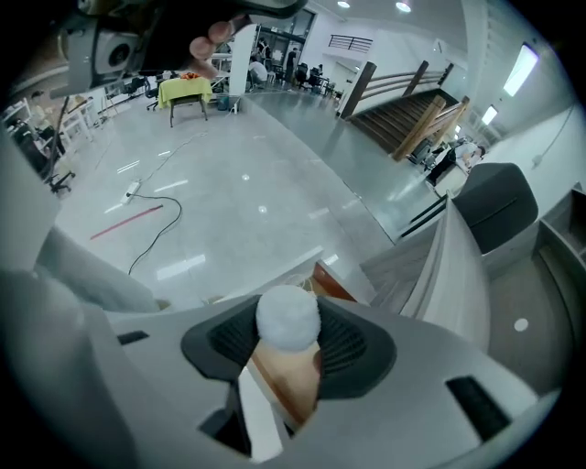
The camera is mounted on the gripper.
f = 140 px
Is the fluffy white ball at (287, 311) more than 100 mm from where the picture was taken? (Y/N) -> N
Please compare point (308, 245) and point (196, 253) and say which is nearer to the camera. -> point (196, 253)
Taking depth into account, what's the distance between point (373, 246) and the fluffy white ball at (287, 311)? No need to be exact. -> 1022 mm
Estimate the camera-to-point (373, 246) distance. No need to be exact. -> 912 mm
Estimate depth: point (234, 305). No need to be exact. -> 80 mm
